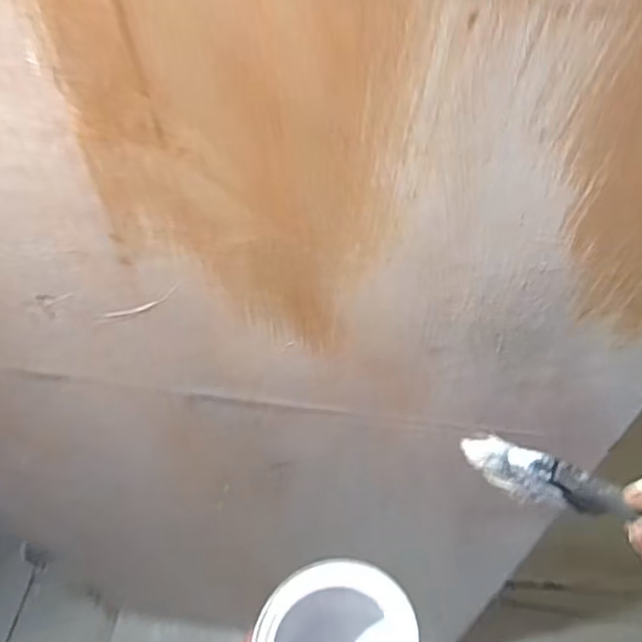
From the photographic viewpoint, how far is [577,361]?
0.46m

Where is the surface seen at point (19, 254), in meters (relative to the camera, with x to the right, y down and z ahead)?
(-0.192, -0.041, 0.450)

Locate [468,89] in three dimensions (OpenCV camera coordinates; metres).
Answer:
(0.068, -0.103, 0.300)

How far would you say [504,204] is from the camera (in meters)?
0.35

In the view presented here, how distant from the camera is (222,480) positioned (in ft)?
2.42

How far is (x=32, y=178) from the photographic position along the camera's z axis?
15.27 inches

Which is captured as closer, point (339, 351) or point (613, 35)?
point (613, 35)

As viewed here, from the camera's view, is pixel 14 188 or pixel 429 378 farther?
pixel 429 378

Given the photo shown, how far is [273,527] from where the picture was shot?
0.80 metres

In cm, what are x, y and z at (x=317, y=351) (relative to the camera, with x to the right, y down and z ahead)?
(0.0, 2.5, 49.5)

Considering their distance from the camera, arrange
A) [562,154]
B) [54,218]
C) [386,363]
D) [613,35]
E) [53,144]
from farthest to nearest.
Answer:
[386,363]
[54,218]
[53,144]
[562,154]
[613,35]

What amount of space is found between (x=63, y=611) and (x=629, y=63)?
1.51 m

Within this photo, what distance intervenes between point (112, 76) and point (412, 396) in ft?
1.01

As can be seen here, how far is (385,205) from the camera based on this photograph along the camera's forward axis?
1.187 ft

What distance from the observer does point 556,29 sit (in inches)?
10.67

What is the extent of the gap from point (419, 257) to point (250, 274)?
110mm

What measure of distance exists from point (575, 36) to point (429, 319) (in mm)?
198

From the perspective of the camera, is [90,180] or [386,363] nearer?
[90,180]

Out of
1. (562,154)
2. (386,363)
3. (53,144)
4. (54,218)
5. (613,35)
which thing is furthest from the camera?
(386,363)

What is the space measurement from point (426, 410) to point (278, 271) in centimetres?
19.0

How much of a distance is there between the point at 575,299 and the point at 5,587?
4.840ft

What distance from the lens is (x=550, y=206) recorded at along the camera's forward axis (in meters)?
0.35

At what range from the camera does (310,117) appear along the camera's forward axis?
1.066 feet
